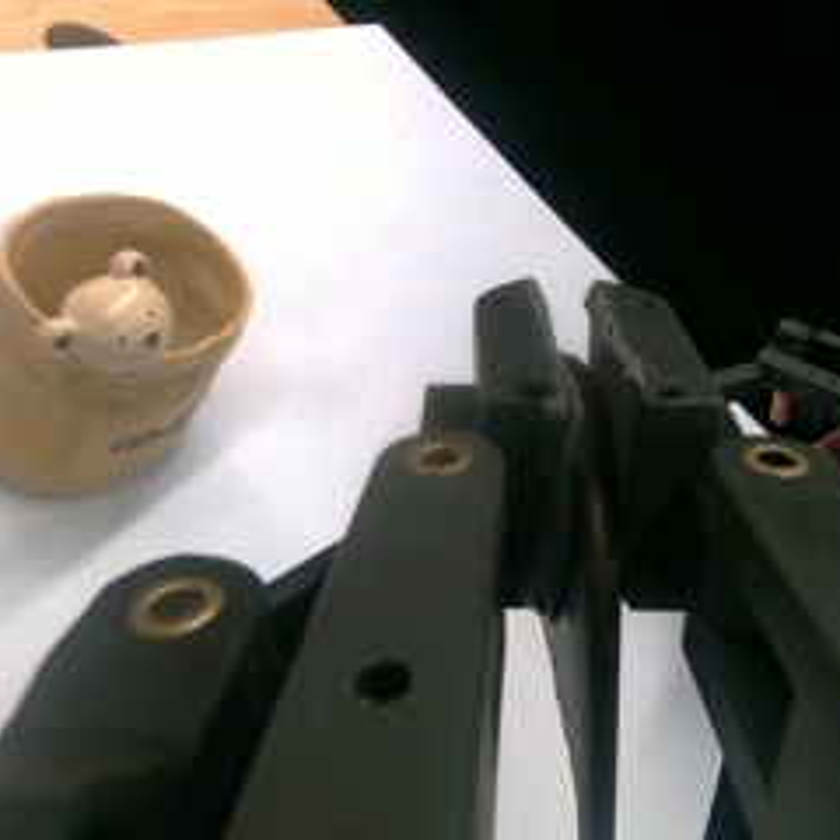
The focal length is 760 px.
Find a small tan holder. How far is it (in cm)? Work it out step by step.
Pixel: (64, 425)
Opposite edges: (13, 482), (164, 205)
Size in the image = √((164 - 13)² + (482 - 205)²) = 315 px
Physical size ≈ 10.5 cm
Depth = focal length · physical size / size in the image = 760 · 10.5 / 315 = 25.3 cm
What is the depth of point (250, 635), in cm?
6.0
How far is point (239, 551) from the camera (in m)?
0.30
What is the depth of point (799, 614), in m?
0.06
